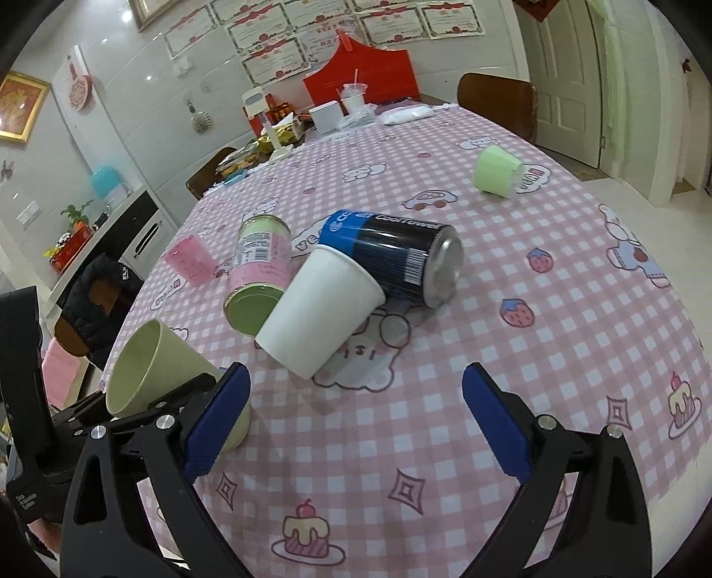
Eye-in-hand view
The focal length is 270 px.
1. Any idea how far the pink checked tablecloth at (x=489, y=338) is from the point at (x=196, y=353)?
21.3cm
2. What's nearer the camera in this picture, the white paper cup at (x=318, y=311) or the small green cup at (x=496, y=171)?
the white paper cup
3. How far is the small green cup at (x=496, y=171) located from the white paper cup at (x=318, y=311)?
24.4cm
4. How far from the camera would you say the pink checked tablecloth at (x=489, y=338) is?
18.7cm
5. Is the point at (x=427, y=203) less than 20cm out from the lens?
no
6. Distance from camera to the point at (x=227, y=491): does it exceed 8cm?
yes
